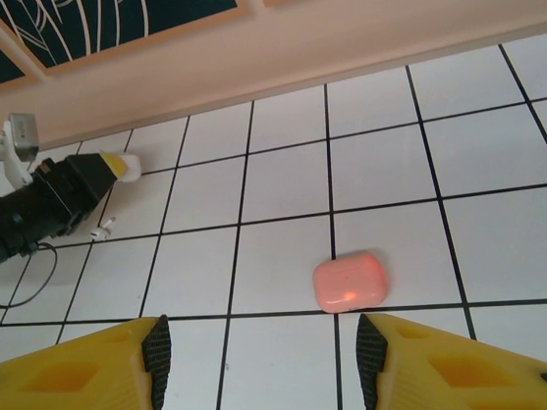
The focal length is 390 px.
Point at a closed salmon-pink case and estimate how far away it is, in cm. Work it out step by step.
Location: (350, 281)
Edge pixels: (313, 288), (388, 275)
Size in pixels = √((388 − 313)² + (288 − 275)²) = 76 px
Actual size ≈ 6.3 cm
Distance from the camera = focal length × actual size / size in pixels = 390 × 6.3 / 76 = 32.3 cm
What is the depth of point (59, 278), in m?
0.468
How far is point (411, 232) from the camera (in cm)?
34.5
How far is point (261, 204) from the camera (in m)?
0.425
